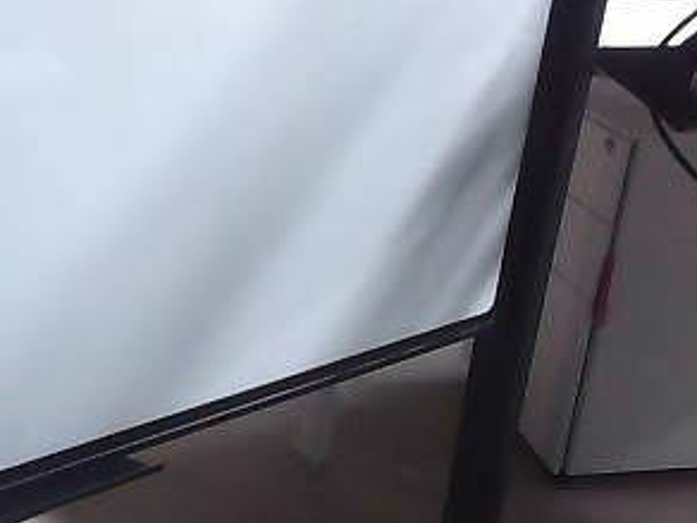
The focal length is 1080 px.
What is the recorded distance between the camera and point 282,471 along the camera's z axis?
1775mm

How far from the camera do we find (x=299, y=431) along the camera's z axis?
1880 mm

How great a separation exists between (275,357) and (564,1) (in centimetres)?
28.6

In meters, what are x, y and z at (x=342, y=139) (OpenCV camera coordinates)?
(-0.004, -0.068, 0.608)

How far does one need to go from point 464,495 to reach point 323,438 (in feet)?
3.30

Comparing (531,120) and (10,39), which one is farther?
(531,120)

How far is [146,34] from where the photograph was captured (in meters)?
0.49

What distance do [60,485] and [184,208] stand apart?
6.04 inches

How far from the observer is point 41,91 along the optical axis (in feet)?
1.52

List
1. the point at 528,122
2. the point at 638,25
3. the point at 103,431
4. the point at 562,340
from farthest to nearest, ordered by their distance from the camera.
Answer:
the point at 562,340 > the point at 638,25 > the point at 528,122 > the point at 103,431

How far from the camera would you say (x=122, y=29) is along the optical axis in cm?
48.3

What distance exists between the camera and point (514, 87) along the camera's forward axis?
699 mm

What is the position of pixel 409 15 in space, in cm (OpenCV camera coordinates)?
(3.3, -13.5, 61.0)

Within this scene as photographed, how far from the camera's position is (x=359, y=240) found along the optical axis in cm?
64.8

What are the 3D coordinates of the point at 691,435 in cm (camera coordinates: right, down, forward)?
(55.1, 28.4, 182.4)

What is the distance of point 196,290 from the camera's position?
56.9 cm

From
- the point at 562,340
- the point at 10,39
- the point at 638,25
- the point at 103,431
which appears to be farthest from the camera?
the point at 562,340

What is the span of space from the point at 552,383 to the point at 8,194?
141.1 centimetres

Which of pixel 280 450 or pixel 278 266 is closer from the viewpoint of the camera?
pixel 278 266

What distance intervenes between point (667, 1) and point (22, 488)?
4.387 feet

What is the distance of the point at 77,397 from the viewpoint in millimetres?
536

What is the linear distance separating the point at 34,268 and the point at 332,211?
0.628 feet

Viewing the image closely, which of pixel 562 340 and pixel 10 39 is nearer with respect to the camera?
pixel 10 39
